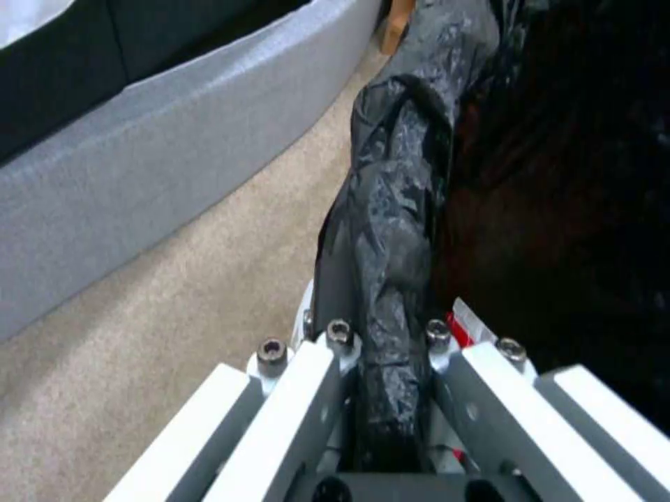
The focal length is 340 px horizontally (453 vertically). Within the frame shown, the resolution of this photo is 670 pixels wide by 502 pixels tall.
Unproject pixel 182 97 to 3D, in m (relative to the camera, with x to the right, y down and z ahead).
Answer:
(-0.199, -0.151, 0.441)

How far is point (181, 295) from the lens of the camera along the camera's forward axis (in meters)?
0.499

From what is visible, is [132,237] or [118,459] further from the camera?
[132,237]

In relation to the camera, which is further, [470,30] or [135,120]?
[135,120]

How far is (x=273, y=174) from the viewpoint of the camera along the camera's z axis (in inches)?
25.31

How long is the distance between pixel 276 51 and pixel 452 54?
1.467 ft

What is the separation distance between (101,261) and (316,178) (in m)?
0.364

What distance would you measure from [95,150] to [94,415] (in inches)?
9.28

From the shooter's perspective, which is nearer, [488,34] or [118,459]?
[488,34]

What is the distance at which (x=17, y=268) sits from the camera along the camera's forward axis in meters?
0.384

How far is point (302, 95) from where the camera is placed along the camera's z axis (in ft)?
2.087

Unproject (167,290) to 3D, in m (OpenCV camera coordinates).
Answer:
(-0.246, 0.043, 0.499)

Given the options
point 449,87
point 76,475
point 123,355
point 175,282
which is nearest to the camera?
point 449,87

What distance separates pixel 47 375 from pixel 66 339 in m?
0.038

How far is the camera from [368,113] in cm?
13.3

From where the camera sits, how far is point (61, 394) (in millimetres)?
411

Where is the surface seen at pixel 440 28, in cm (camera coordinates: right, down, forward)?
(4.4, -7.1, 14.3)

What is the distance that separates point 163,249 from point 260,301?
16.5 cm

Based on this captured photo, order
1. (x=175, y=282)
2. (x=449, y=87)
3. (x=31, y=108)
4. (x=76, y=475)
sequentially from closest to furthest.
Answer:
(x=449, y=87)
(x=31, y=108)
(x=76, y=475)
(x=175, y=282)

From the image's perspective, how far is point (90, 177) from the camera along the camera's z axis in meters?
0.394

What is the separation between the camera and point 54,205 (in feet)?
1.243

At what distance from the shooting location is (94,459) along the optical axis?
1.268ft

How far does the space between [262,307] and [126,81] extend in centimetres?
27.9
